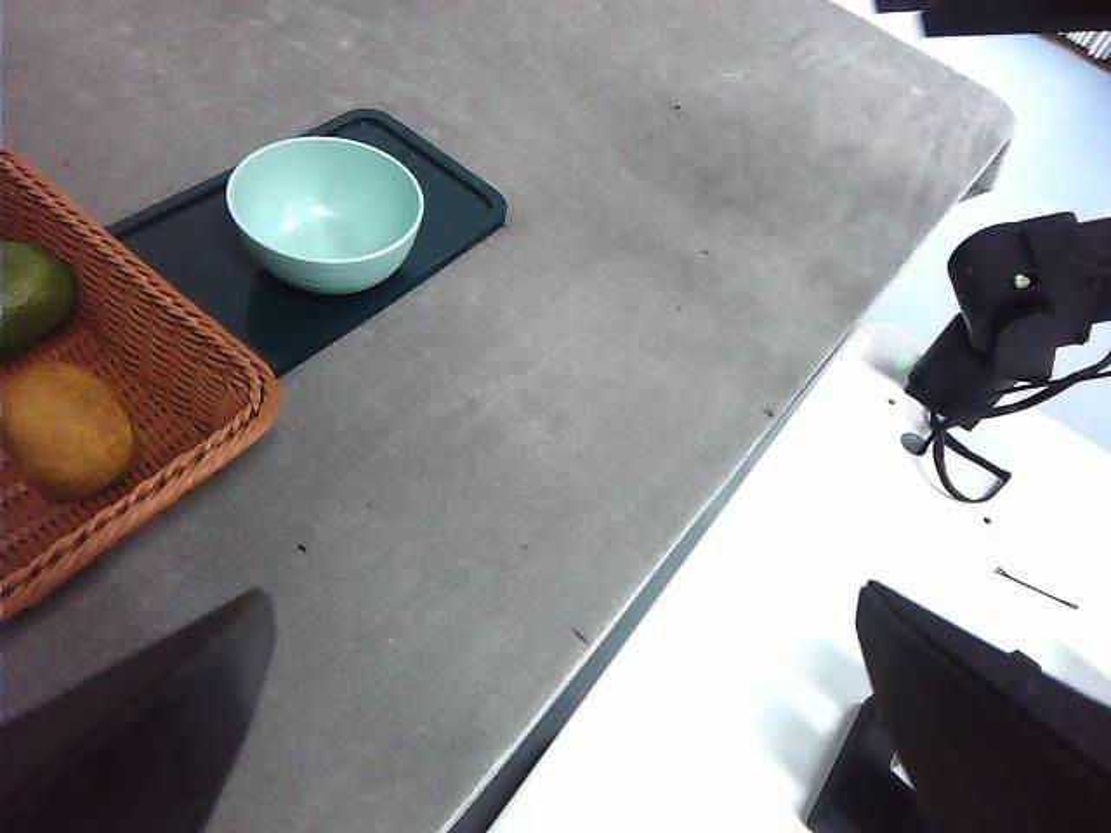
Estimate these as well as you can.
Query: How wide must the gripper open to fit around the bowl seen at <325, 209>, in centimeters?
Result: 11.7 cm
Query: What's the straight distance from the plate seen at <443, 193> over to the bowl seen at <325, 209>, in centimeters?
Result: 9.7 cm
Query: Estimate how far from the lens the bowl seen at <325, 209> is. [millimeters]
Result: 559 mm
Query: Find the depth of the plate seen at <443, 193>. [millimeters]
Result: 615 mm
